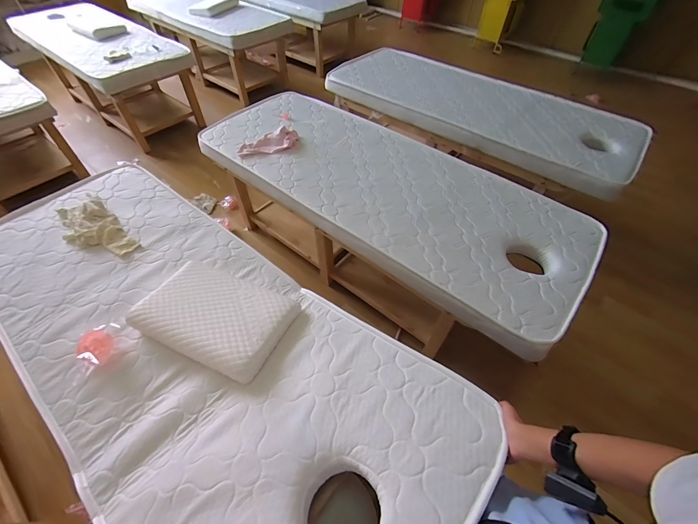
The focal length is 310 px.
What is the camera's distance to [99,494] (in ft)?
2.26

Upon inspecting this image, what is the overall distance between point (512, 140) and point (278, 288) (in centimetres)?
154.3

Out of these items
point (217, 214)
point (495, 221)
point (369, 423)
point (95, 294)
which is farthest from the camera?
point (217, 214)

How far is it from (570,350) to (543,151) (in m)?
1.11

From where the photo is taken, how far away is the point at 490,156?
1889 millimetres

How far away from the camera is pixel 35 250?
1.15 metres

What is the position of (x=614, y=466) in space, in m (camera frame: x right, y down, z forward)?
(0.348, 0.268, 0.412)

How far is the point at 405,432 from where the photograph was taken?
64.4 centimetres

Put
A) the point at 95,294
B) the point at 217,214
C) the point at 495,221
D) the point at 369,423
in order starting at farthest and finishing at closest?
the point at 217,214
the point at 495,221
the point at 95,294
the point at 369,423

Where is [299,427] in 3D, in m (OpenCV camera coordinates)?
(-0.112, 0.372, 0.708)

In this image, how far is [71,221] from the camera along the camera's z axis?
48.02 inches

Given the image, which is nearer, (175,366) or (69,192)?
(175,366)

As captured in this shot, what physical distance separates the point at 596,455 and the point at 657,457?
0.07m

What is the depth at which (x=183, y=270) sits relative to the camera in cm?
102.9

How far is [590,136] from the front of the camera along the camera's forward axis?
6.436 feet

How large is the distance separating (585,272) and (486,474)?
3.173ft

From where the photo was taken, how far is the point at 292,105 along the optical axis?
1.88 metres

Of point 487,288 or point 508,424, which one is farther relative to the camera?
point 487,288

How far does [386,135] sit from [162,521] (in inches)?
67.91

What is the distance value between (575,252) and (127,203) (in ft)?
6.03

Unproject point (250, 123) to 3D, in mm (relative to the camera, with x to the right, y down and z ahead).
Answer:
(-546, -768, 1741)

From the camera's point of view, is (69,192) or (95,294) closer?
(95,294)

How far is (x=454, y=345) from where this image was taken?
5.356 feet
